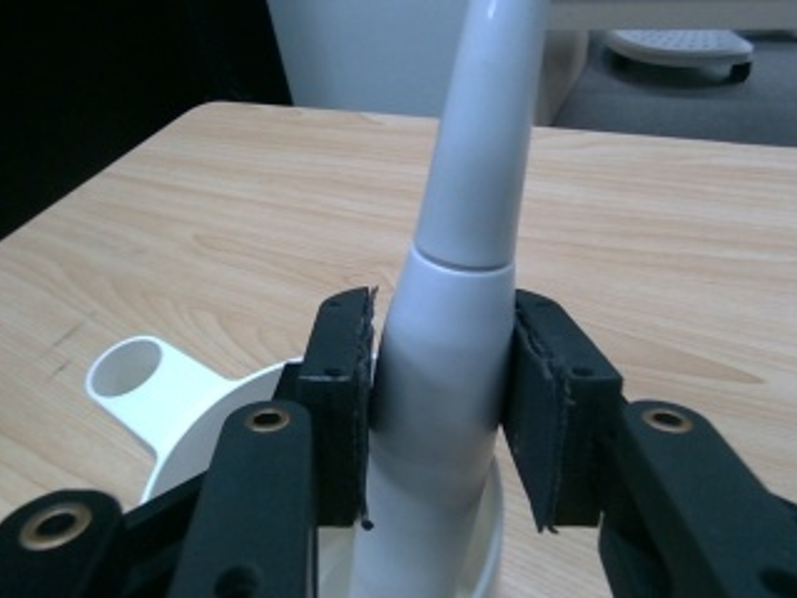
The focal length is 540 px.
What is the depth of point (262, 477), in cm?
5.9
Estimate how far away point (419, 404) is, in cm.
8.8
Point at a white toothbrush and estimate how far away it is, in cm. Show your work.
Location: (462, 277)
Opposite edges: (397, 291), (510, 306)
Size in pixels = √((510 - 397)² + (306 - 291)²) = 114 px
True size ≈ 1.8 cm
Distance = focal length × true size / size in pixels = 540 × 1.8 / 114 = 8.5 cm
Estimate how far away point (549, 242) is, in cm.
29.9
